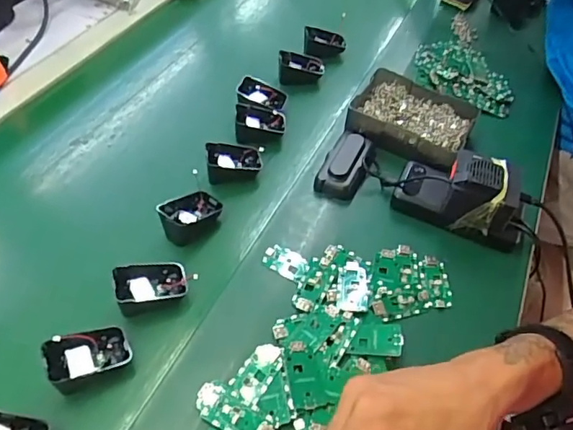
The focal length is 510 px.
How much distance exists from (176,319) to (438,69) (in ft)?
1.84

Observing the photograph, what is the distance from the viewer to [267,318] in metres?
0.51

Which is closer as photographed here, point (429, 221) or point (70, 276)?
point (429, 221)

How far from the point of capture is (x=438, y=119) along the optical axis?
0.69 meters

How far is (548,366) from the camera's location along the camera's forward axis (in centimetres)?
33.3

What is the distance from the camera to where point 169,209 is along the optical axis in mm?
583

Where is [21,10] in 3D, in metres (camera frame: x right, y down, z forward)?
(-0.446, -0.344, 0.885)

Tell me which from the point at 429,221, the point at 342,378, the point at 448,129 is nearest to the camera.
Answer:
the point at 342,378

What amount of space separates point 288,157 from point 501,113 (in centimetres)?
34.7

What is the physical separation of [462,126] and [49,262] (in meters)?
0.61

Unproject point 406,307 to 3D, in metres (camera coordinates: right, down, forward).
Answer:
(0.127, 0.098, 0.530)

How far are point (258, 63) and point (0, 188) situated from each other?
0.61m

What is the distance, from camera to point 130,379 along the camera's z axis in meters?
0.48

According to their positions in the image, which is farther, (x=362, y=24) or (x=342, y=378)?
(x=362, y=24)

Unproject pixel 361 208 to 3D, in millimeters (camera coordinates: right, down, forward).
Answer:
(93, -8, 627)

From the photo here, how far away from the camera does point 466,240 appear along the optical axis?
59.3 centimetres

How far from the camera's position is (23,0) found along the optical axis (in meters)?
0.89

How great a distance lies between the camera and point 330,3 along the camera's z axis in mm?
1238

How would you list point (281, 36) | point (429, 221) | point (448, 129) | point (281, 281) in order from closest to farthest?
point (281, 281)
point (429, 221)
point (448, 129)
point (281, 36)

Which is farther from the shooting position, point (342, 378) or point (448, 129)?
point (448, 129)

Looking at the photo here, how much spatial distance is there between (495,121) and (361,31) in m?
0.58

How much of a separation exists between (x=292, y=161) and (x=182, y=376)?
1.026 feet

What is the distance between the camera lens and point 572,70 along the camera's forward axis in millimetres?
763
